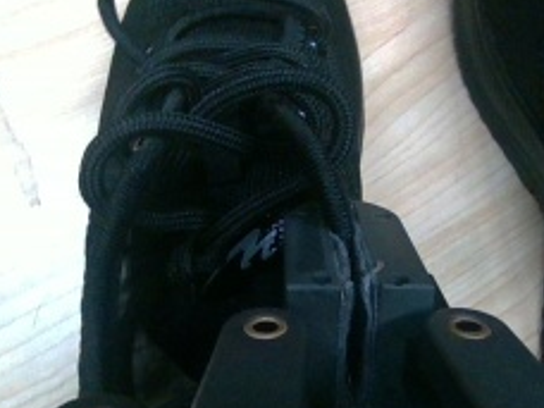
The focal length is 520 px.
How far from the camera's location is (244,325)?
0.244 feet

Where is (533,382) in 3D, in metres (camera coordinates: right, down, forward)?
(0.032, 0.022, 0.061)

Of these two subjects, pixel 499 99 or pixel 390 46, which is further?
pixel 390 46

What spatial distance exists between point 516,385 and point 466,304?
0.138 meters

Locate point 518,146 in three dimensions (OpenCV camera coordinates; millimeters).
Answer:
(97, -22, 201)

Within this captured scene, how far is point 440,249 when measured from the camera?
0.653 ft

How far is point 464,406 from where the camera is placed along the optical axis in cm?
6.0

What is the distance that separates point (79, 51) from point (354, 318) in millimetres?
204

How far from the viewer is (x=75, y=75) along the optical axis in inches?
9.26

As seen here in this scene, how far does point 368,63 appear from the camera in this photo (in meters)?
0.229

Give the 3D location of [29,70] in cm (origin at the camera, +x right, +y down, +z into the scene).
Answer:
(-10.8, -5.9, 23.7)

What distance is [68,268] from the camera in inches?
8.09

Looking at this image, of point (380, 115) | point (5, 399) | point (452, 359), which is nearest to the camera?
point (452, 359)

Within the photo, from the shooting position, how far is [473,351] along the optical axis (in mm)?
68

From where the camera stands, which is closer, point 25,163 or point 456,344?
point 456,344

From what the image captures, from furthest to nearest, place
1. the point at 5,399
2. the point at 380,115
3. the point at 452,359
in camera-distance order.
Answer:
the point at 380,115 > the point at 5,399 > the point at 452,359

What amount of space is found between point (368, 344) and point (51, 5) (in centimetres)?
23.5

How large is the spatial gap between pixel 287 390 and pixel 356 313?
0.085 ft

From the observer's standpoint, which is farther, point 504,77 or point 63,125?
point 63,125

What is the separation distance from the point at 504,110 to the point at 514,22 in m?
0.033

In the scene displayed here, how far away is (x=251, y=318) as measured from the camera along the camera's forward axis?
0.250ft

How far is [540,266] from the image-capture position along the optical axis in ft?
0.638
